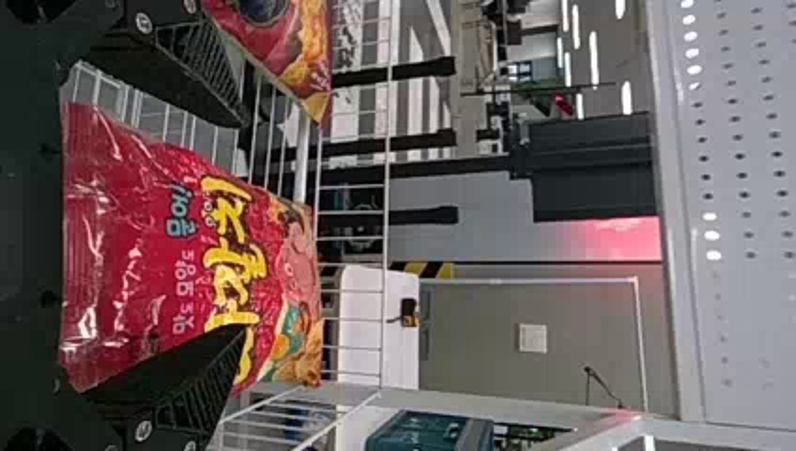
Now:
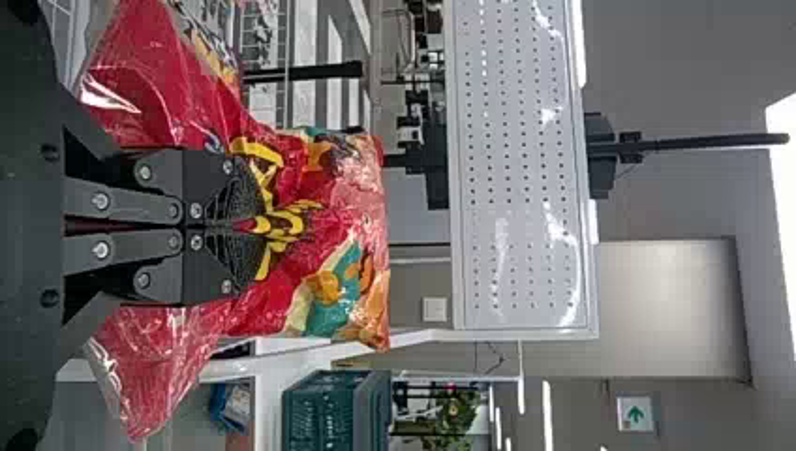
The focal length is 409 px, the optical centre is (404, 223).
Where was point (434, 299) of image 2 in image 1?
[532, 326]
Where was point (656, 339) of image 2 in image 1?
out of view
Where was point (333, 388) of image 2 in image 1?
[424, 434]
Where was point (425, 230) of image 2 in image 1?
[521, 246]
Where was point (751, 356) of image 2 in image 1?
out of view
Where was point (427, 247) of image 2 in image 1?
[523, 265]
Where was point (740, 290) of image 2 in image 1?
out of view
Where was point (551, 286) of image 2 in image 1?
out of view
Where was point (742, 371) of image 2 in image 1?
out of view
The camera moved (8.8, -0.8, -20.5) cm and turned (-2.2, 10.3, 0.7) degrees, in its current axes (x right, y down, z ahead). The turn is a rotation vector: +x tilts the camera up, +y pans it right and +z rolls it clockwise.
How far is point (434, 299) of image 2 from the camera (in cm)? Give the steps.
Same point in image 1: (532, 326)
Lens distortion: small
Without the rotation = (532, 326) rotated by (2.2, -10.3, -0.7) degrees = (455, 305)
Shift in x = 455 - 434 = 21 px
Pixels from centre = 455 - 404 = 51 px
Depth = (focal length * move right - pixels from centre * move ahead) / shift = (409 * 8.8 - 51 * (-20.5)) / 21 = (3599.2 - (-1045.5)) / 21 = 4644.7 / 21 = 221.2 cm
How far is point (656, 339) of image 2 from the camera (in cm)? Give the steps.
Same point in image 1: out of view, so can't triangulate
Depth by eye ~ 202.0 cm
